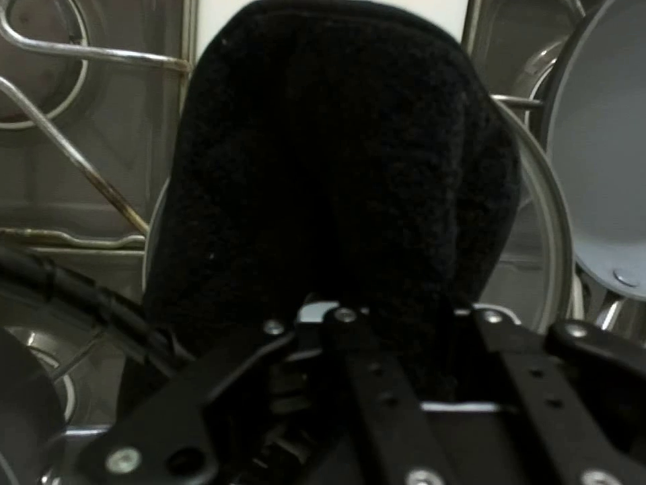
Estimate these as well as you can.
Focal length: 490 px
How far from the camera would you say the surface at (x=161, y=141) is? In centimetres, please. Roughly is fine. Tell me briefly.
The range from the camera to the surface at (x=161, y=141) is 31 cm.
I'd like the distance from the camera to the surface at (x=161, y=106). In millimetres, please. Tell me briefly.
Relative to the camera, the surface at (x=161, y=106) sits at a depth of 304 mm.
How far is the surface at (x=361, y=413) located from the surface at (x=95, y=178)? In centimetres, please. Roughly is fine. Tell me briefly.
Measured point to point, the surface at (x=361, y=413) and the surface at (x=95, y=178) are 23 cm apart.
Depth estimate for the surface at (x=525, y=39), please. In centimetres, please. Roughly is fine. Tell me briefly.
Along the camera's viewing axis, the surface at (x=525, y=39) is 35 cm out.
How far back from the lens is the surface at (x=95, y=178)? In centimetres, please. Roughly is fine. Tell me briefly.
The surface at (x=95, y=178) lies at roughly 26 cm from the camera.
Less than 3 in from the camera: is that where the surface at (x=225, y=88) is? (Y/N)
N
